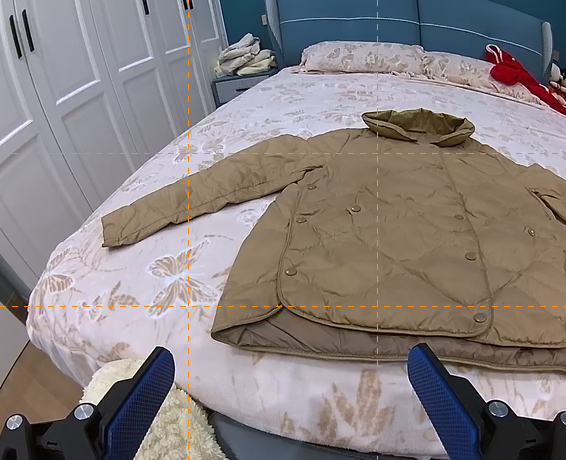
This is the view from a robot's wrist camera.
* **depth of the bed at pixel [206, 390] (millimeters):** 249
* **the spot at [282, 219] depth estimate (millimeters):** 402
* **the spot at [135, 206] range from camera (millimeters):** 496
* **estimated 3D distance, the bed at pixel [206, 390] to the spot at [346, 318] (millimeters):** 155
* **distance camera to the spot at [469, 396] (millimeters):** 65
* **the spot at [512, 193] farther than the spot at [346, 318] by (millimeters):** 141
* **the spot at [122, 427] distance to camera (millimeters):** 60
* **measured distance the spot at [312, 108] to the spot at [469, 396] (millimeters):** 909
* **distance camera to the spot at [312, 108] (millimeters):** 862
